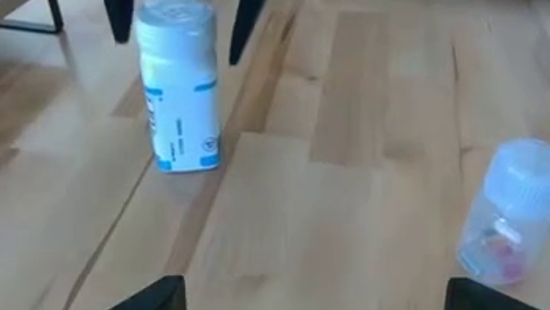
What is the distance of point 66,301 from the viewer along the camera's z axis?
0.835ft

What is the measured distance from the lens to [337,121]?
0.40 metres

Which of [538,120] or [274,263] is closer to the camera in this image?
[274,263]

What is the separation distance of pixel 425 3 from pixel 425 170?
294mm

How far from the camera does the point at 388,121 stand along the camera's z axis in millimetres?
405

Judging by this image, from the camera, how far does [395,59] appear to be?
0.48m

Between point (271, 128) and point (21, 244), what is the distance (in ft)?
0.62

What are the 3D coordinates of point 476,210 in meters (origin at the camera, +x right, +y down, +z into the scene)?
(0.103, 0.028, 0.258)

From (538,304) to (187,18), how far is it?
244 millimetres

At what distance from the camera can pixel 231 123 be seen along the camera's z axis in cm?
38.9

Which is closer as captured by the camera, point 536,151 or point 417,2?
point 536,151

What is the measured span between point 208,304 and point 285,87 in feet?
0.74

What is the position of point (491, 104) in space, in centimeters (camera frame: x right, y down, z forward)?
(17.9, -4.1, 43.0)

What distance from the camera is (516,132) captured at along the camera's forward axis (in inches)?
15.78

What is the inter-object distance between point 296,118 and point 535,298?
0.21 m

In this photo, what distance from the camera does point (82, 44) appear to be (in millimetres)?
476

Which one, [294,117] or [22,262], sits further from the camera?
[294,117]

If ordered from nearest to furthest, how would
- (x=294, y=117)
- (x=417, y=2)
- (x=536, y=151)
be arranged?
(x=536, y=151), (x=294, y=117), (x=417, y=2)

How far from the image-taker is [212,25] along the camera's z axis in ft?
0.94

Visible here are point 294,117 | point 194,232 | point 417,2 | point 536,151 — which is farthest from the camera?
point 417,2

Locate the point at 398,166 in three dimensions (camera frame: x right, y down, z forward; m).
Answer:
(0.087, 0.008, 0.362)

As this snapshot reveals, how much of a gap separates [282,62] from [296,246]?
22.0cm

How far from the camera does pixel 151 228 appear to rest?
0.977 feet
